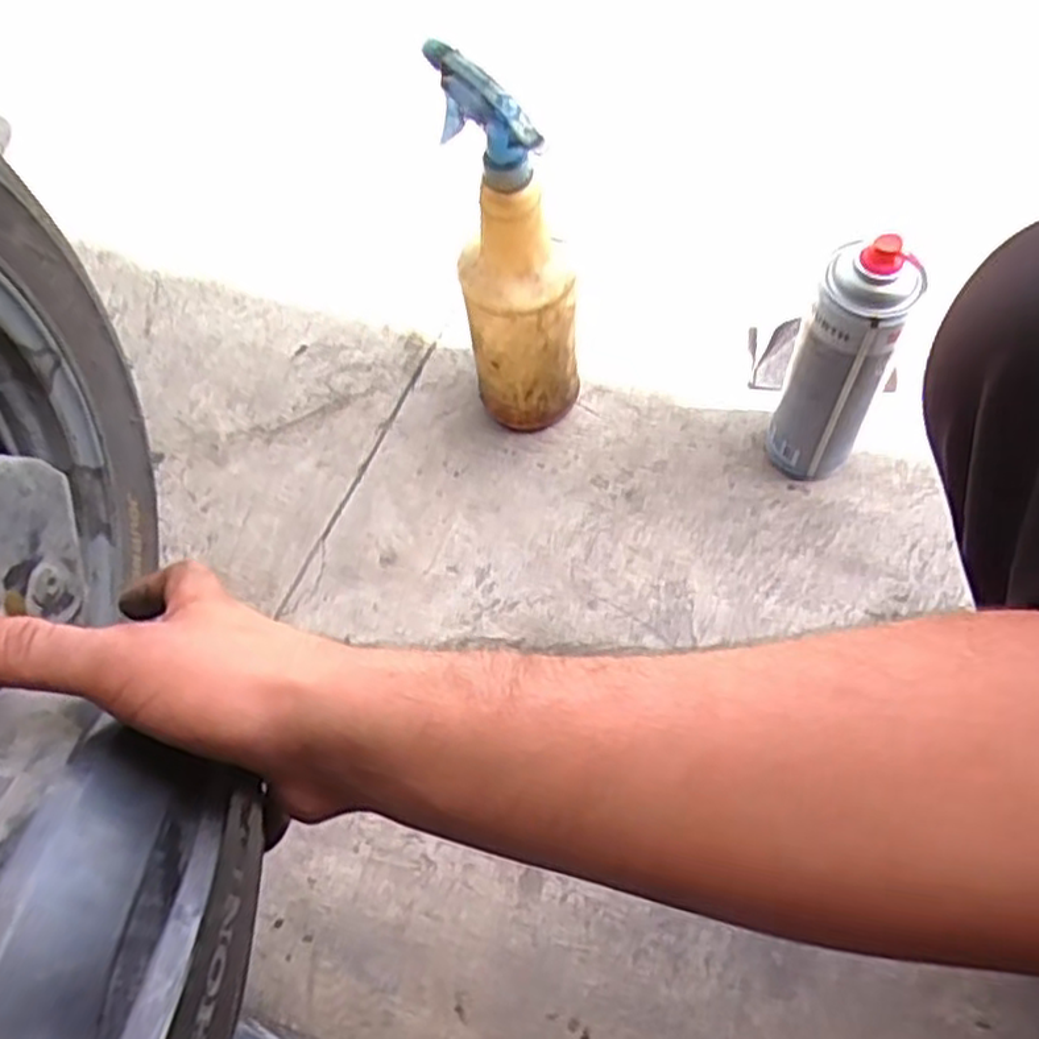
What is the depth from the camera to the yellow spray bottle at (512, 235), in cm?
60.9
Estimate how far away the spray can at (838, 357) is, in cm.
59.3
